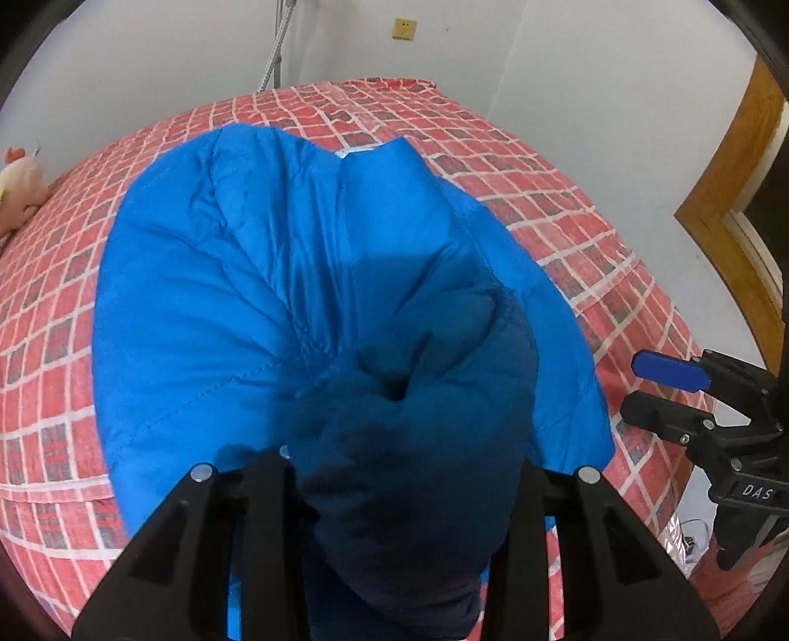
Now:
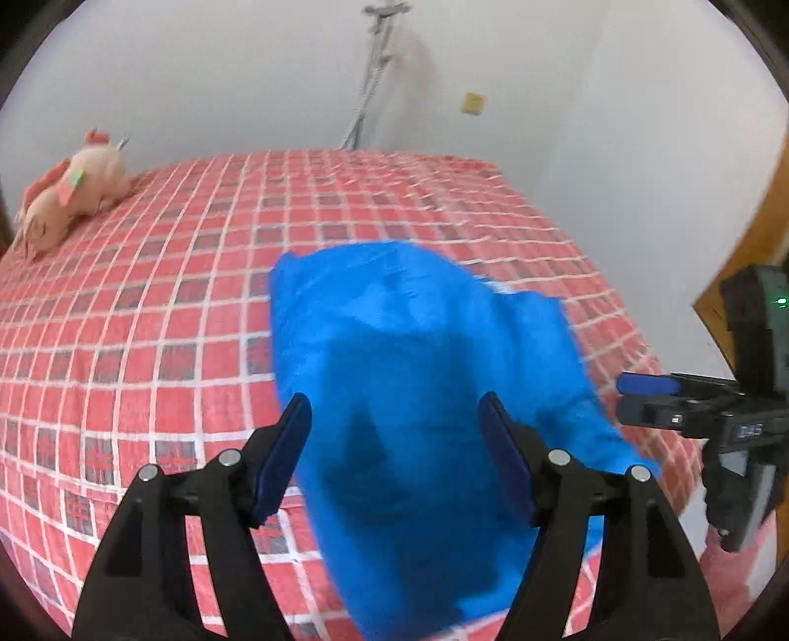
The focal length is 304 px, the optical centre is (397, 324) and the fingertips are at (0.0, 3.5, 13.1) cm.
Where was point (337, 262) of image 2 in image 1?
[160, 173]
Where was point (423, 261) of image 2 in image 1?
[250, 136]
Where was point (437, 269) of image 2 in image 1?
[265, 142]
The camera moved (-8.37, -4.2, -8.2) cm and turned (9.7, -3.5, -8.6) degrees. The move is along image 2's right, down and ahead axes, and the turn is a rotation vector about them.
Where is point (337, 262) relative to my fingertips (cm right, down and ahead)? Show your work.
In image 1: (160, 173)
Lens distortion: too large to triangulate
Depth by eye: about 23.3 cm
Right of the camera: about -4.7 cm
Down from the camera: about -5.0 cm
Offset = (right, down, depth) - fingertips = (-4.7, -5.0, 23.3) - (0.0, 3.5, 13.1) = (-4.7, -8.5, 10.2) cm
Would the fingertips close on that exact spot? no
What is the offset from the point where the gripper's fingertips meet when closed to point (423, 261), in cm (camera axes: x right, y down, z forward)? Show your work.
In image 1: (250, 136)
Lens distortion: too large to triangulate
Depth by eye: about 23.3 cm
Right of the camera = (x - centre x) * depth / focal length = (423 - 397) * 23.3 / 304 = 2.0 cm
Down from the camera = (y - centre y) * depth / focal length = (261 - 324) * 23.3 / 304 = -4.8 cm
Offset = (right, down, depth) - fingertips = (2.0, -4.8, 23.3) - (0.0, 3.5, 13.1) = (2.0, -8.3, 10.2) cm
Would the fingertips close on that exact spot? no
